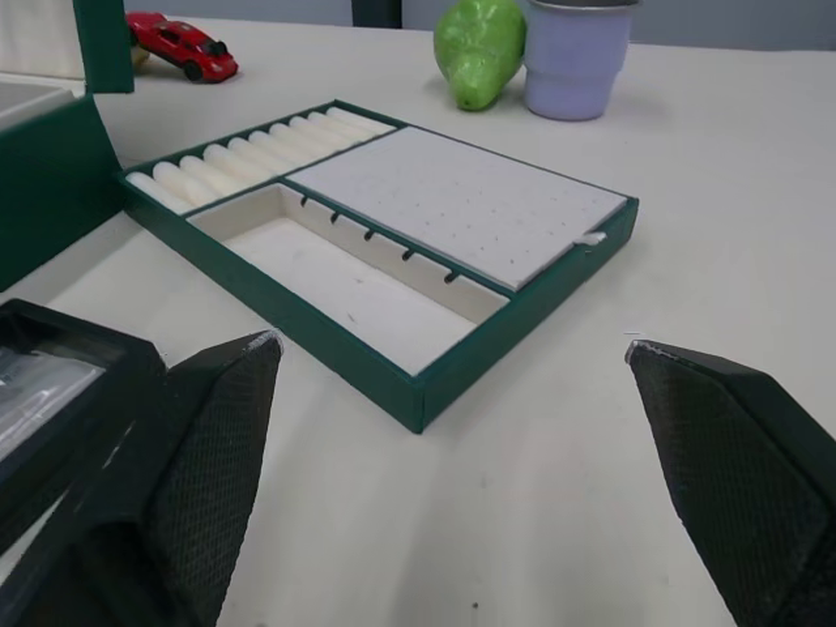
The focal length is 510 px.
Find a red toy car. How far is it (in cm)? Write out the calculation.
Location: (183, 47)
Edge pixels: (170, 62), (191, 26)
Apparent span = sqrt((191 - 170)**2 + (62 - 26)**2) = 42 px
True span ~ 3.7 cm
Depth = focal length * true span / apparent span = 510 * 3.7 / 42 = 44.9 cm
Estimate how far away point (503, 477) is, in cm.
15.2
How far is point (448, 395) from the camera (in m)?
0.167
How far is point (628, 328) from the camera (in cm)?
20.4
